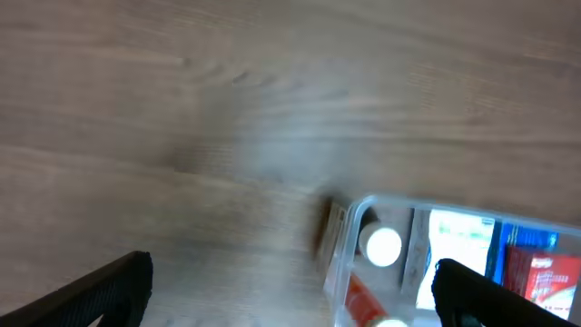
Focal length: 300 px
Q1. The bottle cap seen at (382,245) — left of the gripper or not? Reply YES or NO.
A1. NO

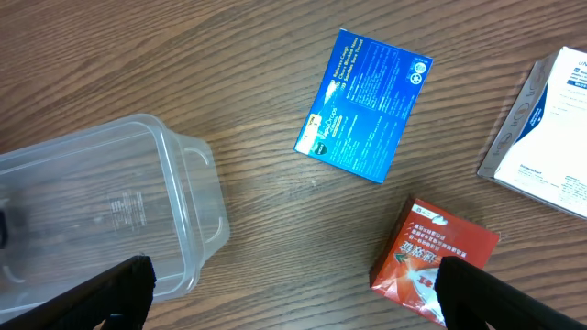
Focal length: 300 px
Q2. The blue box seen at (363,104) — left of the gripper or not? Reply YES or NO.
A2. NO

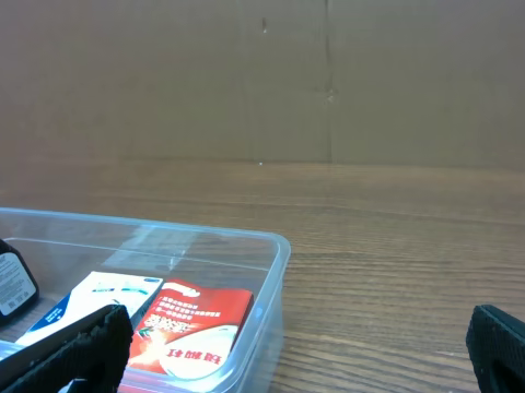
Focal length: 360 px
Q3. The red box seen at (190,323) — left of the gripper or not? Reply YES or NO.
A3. YES

